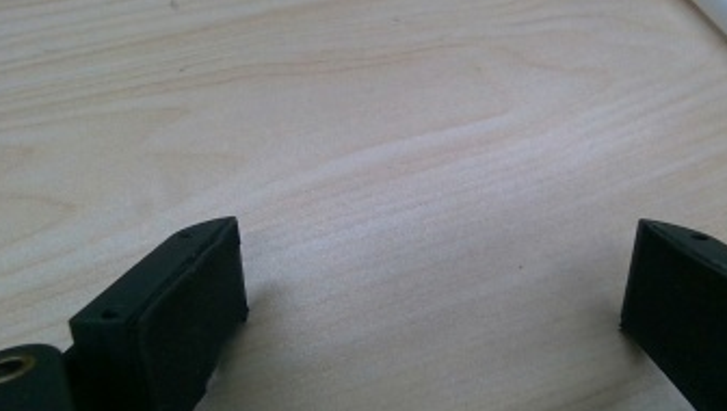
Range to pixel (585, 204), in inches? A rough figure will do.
4 inches
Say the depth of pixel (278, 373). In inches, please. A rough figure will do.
4 inches
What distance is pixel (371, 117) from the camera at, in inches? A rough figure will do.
5 inches
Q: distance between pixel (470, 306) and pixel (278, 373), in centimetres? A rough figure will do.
4 centimetres
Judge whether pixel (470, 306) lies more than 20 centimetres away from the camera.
no
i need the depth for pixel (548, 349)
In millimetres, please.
93 millimetres
